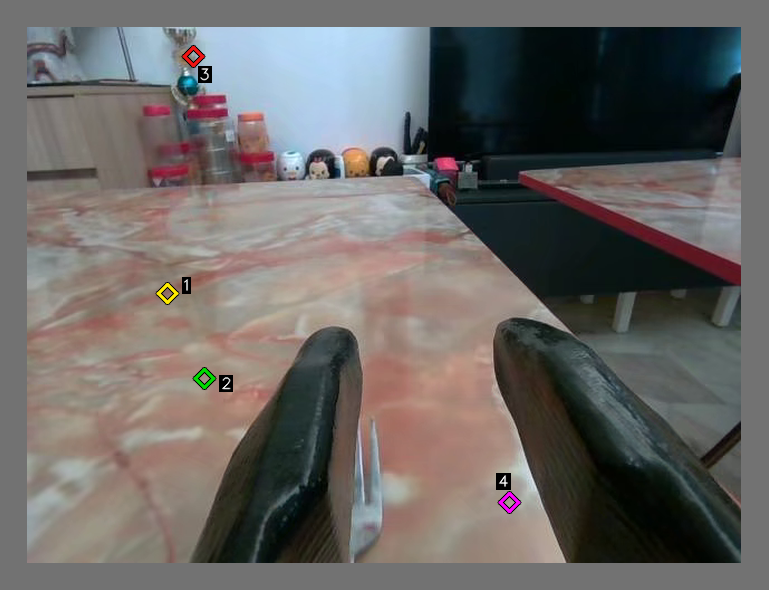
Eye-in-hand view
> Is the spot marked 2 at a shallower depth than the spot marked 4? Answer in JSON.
{"estimate": false}
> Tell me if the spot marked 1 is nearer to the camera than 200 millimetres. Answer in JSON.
{"estimate": false}
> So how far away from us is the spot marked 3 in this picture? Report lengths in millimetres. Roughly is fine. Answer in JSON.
{"estimate_mm": 1457}
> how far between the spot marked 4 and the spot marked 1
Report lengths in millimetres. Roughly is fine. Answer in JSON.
{"estimate_mm": 309}
